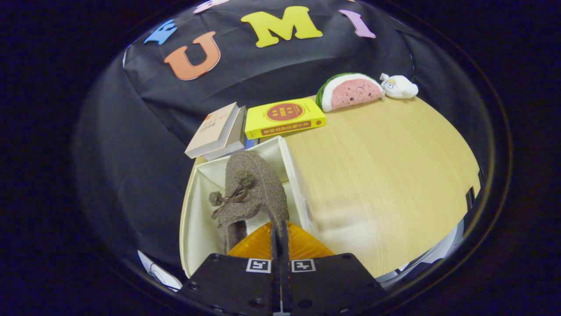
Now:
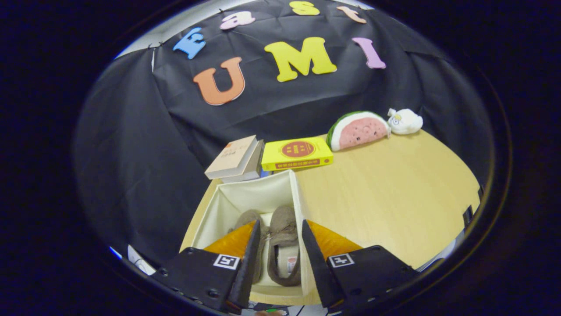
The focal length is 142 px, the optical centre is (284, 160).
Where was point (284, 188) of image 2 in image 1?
[274, 158]
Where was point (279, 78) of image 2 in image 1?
[259, 44]
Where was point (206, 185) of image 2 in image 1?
[190, 165]
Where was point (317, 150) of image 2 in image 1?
[307, 111]
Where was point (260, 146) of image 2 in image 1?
[242, 113]
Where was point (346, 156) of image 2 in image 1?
[340, 117]
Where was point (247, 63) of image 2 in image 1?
[222, 35]
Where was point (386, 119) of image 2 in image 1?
[380, 82]
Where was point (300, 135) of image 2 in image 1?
[287, 98]
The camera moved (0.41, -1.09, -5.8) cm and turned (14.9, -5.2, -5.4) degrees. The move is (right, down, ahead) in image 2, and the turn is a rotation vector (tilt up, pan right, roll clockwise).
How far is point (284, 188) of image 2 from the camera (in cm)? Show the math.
Same point in image 1: (274, 158)
Lens distortion: small
Without the rotation = (274, 158) rotated by (-14.9, 5.2, 5.4) degrees = (285, 195)
Parallax in y = 195 - 188 = 7 px, too small to triangulate
Depth ≈ 29.3 cm
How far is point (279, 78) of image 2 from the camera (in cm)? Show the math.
Same point in image 1: (259, 44)
Lens distortion: too large to triangulate
Depth ≈ 65.7 cm
